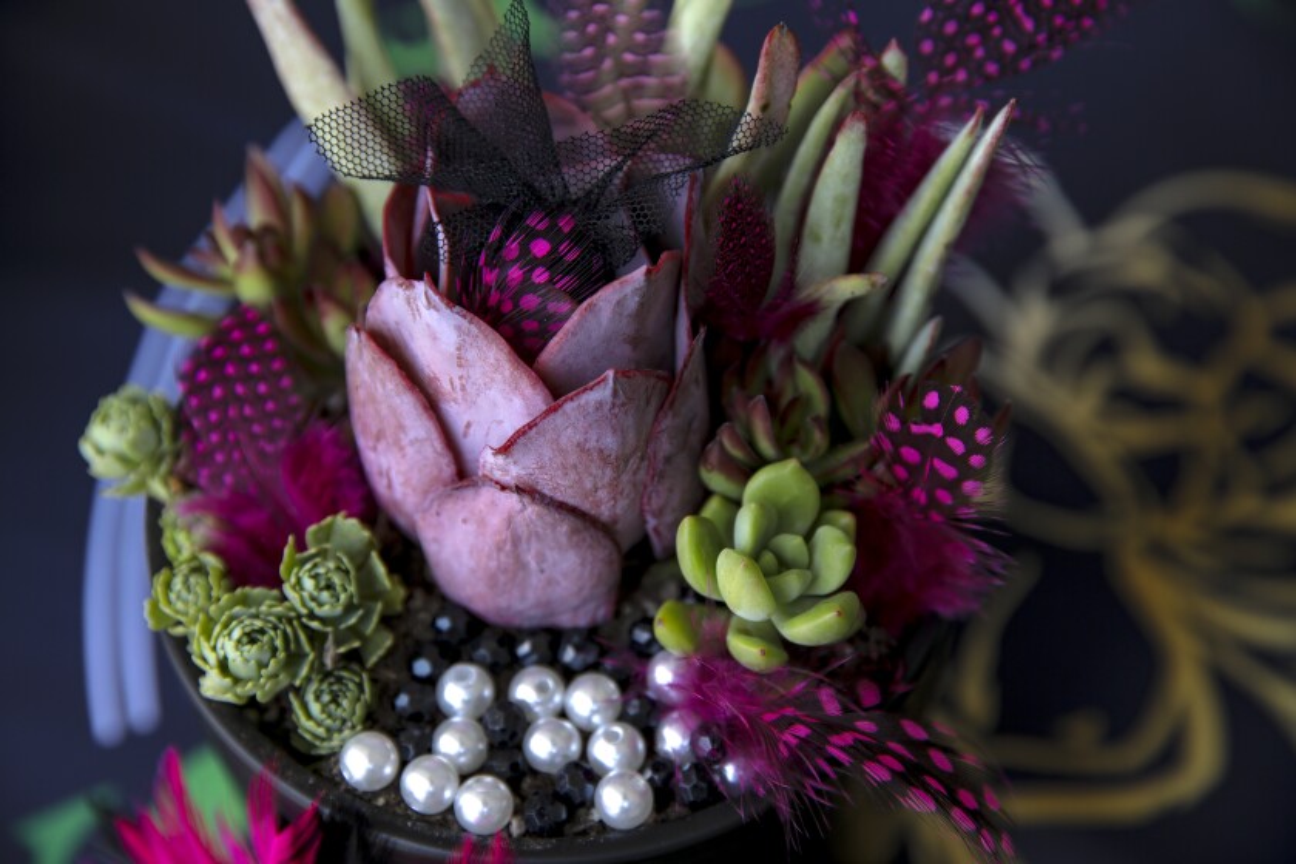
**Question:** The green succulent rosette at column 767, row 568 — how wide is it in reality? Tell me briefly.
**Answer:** Close to 3.0 centimetres.

